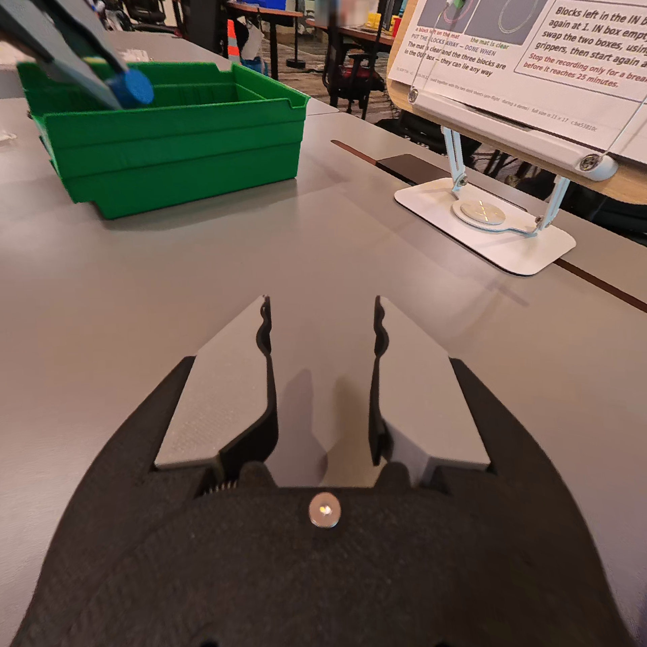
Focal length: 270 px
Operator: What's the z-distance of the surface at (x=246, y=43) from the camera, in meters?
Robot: Close to 3.444 m.
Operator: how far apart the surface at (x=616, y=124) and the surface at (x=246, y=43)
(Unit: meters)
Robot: It comes to 4.840 m.
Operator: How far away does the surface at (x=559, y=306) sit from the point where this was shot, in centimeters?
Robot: The surface at (x=559, y=306) sits about 29.3 cm away.
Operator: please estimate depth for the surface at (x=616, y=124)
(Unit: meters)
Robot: I'd estimate 0.208 m.
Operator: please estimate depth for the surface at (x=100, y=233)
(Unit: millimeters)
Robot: Its depth is about 298 mm.
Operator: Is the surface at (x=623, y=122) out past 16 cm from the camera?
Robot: Yes.
